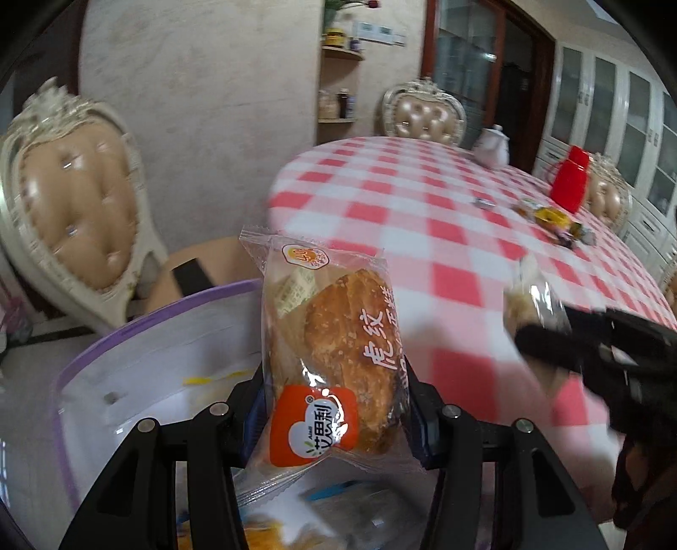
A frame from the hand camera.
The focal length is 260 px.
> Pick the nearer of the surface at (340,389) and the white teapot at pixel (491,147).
surface at (340,389)
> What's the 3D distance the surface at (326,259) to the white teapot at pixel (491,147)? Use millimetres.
915
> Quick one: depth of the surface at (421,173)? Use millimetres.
539
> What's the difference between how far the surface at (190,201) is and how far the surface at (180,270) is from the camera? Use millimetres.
392
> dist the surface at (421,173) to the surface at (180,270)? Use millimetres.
646
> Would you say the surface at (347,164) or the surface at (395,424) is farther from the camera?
surface at (347,164)
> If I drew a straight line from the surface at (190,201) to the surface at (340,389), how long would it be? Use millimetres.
1184
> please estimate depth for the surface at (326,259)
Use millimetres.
123
